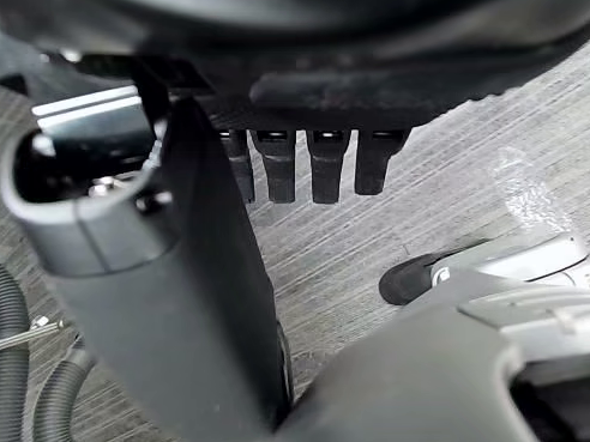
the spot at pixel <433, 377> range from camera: 3.1 inches.
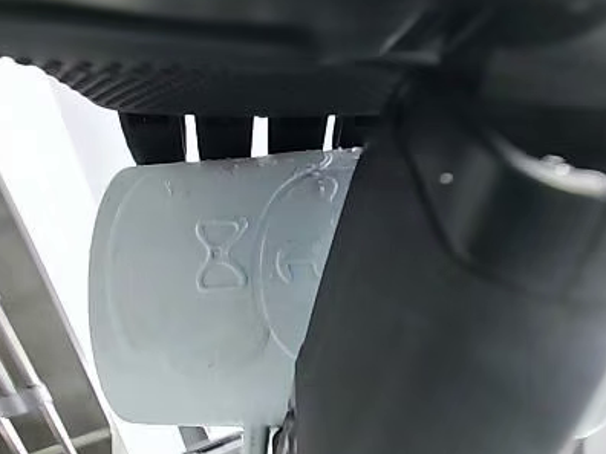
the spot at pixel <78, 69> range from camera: 2.5 inches.
